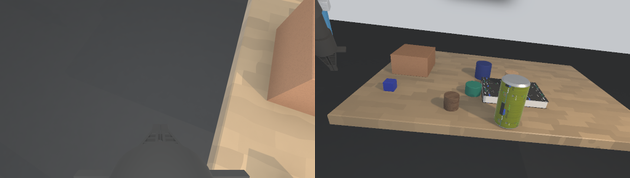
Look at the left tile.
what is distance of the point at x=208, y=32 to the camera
Approx. 1189 millimetres
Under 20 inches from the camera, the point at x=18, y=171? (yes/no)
No
